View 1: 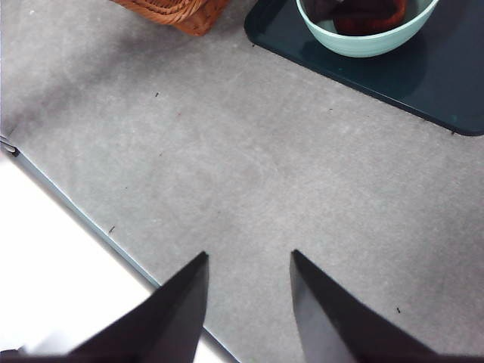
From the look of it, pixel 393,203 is 27.8 centimeters from the camera.
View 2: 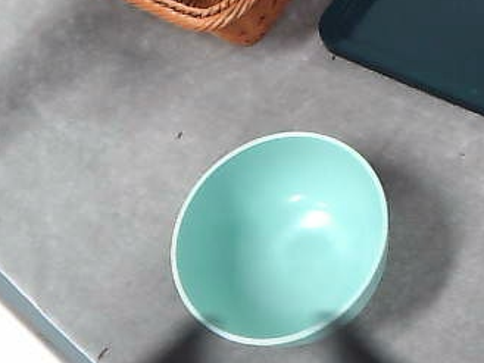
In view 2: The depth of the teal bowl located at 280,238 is 39.1 centimeters.
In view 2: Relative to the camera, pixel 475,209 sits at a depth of 36.2 centimeters.
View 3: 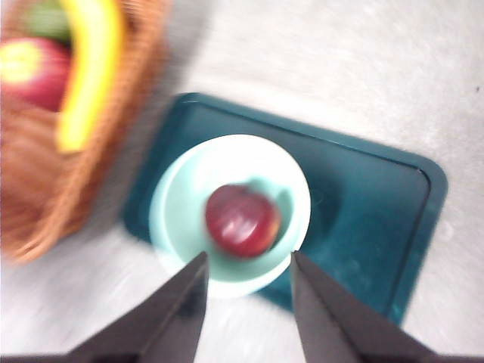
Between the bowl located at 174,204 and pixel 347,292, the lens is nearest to pixel 347,292.
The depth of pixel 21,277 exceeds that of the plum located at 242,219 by 10.3 centimeters.
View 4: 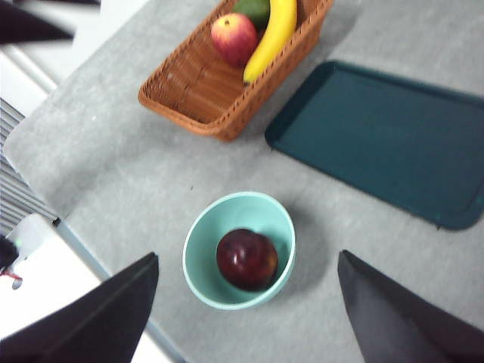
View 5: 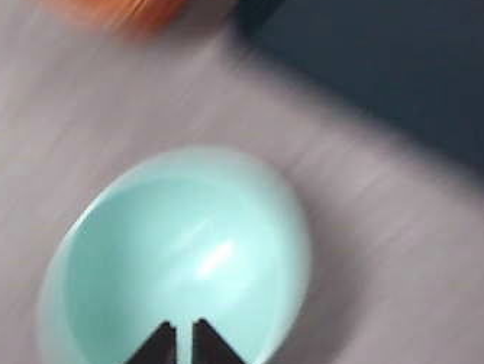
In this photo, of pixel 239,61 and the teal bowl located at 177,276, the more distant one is pixel 239,61.
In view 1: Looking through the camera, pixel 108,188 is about 36.7 centimeters away.
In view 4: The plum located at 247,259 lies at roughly 31.9 centimeters from the camera.
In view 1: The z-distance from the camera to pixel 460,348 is 23.5 centimeters.
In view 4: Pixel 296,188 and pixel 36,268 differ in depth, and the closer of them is pixel 296,188.
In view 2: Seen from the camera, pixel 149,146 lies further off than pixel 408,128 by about 7.8 centimeters.
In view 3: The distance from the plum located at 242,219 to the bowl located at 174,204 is 6.6 centimeters.
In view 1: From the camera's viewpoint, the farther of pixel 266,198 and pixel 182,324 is pixel 266,198.
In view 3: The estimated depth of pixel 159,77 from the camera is 37.3 centimeters.
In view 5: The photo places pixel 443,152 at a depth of 35.7 centimeters.
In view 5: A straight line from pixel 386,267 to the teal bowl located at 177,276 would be 10.8 centimeters long.
